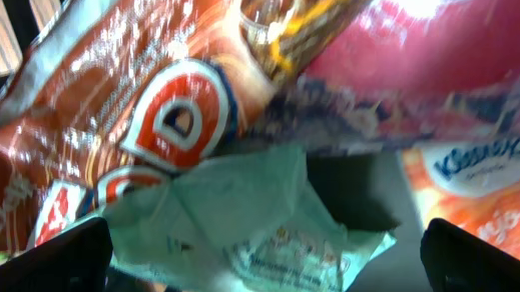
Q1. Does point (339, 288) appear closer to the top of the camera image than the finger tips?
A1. no

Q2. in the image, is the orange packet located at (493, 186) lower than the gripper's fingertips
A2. no

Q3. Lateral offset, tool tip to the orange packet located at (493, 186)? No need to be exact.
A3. 8 centimeters to the right

